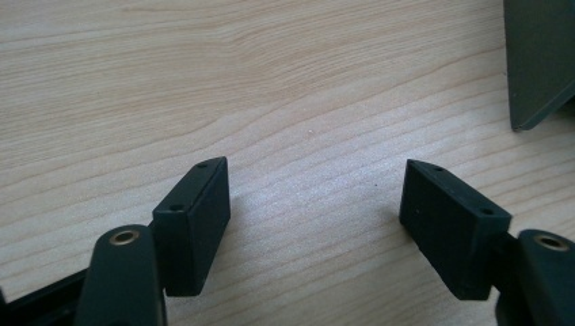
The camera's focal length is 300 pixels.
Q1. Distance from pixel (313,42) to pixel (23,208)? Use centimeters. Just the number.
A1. 14.7

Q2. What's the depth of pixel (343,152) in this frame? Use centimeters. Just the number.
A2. 12.4

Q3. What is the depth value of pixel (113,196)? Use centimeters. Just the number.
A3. 11.2

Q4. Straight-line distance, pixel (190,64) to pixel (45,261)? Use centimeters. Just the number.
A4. 10.1

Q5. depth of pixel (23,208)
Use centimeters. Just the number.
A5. 10.9

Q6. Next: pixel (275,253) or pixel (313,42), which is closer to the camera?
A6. pixel (275,253)

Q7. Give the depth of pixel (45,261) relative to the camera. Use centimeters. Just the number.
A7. 10.0

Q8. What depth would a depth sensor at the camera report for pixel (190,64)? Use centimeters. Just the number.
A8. 14.7

